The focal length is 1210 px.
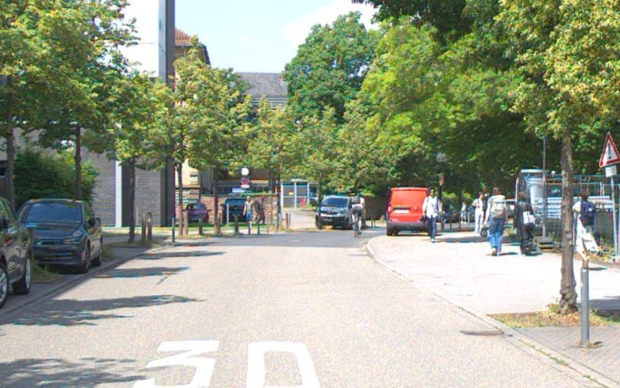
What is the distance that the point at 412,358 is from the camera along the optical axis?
11.9 metres

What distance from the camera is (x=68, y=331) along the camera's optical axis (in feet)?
49.0

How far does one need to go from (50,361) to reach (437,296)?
916cm

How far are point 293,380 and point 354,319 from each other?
5563 mm

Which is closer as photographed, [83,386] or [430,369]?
[83,386]

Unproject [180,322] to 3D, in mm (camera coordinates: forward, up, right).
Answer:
(15364, -1531, -1605)

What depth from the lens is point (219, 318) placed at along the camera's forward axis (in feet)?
51.2

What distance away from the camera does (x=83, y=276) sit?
25.0 meters

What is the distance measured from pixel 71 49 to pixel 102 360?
13219mm

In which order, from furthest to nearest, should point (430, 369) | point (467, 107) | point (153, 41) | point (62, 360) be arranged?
point (153, 41), point (467, 107), point (62, 360), point (430, 369)

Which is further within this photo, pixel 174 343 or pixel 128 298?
pixel 128 298

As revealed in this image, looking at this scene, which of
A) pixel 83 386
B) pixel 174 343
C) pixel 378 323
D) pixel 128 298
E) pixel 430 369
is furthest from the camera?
pixel 128 298

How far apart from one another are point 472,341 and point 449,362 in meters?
1.81

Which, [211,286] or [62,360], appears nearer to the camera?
[62,360]

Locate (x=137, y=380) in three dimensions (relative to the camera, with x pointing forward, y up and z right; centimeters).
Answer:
(1035, -149, -145)

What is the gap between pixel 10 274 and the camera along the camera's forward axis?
17.9 meters

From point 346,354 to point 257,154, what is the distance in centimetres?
5190

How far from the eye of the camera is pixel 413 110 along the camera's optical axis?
56.5 meters

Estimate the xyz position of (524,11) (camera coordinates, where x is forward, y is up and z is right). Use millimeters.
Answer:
(15026, 2163, 2667)

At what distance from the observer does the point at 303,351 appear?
488 inches

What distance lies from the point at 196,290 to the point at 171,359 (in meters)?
8.84

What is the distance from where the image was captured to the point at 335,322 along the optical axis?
15.5 m

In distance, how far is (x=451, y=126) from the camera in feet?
184
